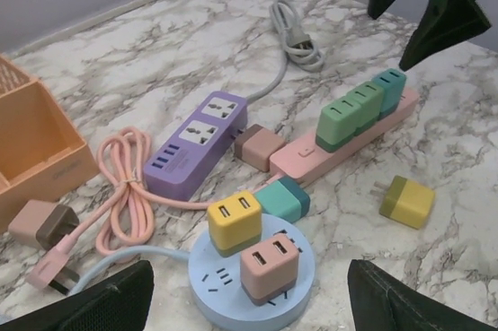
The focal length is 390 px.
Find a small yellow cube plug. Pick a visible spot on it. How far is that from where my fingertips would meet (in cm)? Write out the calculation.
Where the fingertips would meet: at (250, 268), depth: about 14.9 cm
Small yellow cube plug: at (407, 196), depth: about 38.7 cm
Ahead = object depth - fingertip depth = 38.7 - 14.9 = 23.8 cm
Right of the fingertips: about 14.4 cm
Down from the fingertips: about -4.2 cm
Straight-line distance = sqrt(ahead^2 + right^2 + down^2) = sqrt(23.8^2 + 14.4^2 + (-4.2)^2) = 28.1 cm
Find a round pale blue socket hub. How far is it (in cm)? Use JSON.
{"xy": [243, 318], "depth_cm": 30.1}
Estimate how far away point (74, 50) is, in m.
0.588
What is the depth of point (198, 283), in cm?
31.7
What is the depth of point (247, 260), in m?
0.280
